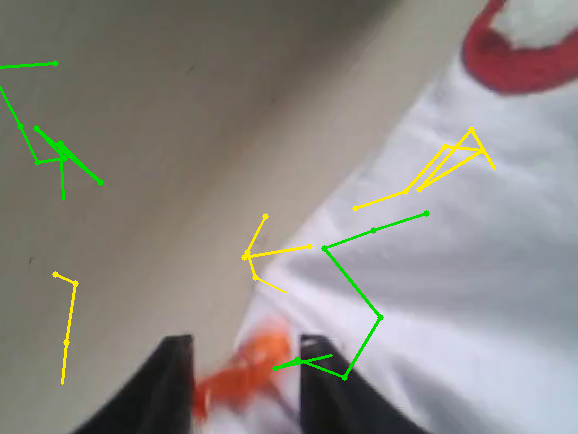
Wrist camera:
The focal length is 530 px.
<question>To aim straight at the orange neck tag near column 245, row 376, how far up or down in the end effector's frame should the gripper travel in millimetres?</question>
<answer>down 85 mm</answer>
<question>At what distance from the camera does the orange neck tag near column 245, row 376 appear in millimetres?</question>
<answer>about 260 mm</answer>
